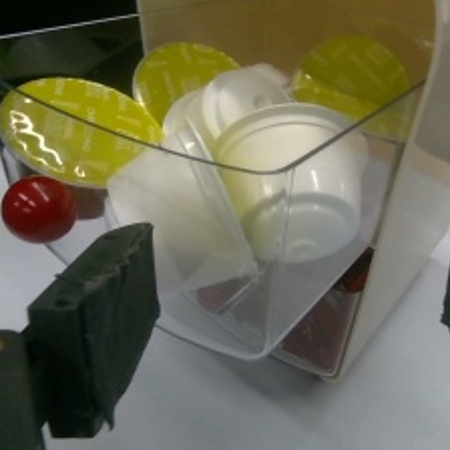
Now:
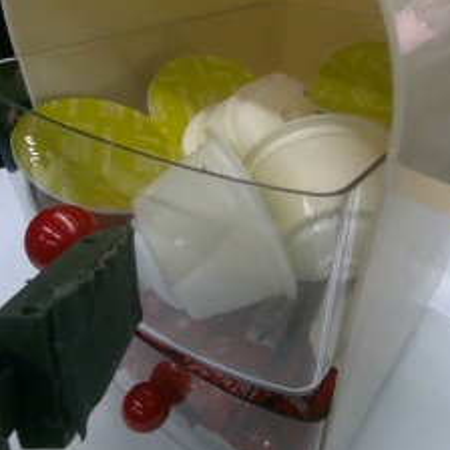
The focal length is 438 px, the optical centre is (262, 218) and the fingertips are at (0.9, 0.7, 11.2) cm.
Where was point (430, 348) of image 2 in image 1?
[431, 289]
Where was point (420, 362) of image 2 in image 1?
[422, 298]
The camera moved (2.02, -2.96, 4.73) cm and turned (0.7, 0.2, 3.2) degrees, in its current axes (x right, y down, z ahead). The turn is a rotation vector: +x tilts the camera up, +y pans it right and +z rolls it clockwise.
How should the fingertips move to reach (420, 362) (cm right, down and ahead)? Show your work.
In image 1: (422, 298)
Lens distortion: small
Corrected for the turn = (422, 298) rotated by (-0.7, -0.2, -3.2) degrees = (425, 294)
Disparity in y = 294 - 362 = -68 px
Pixels from centre = 294 - 218 = 76 px
Depth = (focal length × move down - pixels from centre × move ahead) / disparity = (438 × (-2.96) - 76 × 4.73) / (-68) = (-1296.48 - 359.48) / (-68) = -1655.96 / (-68) = 24.4 cm
Right of the camera = (x - centre x) × depth / focal length = (420 - 262) × 24.4 / 438 = 8.8 cm
Down from the camera = (y - centre y) × depth / focal length = (362 - 218) × 24.4 / 438 = 8.0 cm
Offset = (right, down, depth) - fingertips = (8.8, 8.0, 24.4) - (0.9, 0.7, 11.2) = (7.9, 7.3, 13.2) cm
Is that point where the fingertips would close? no
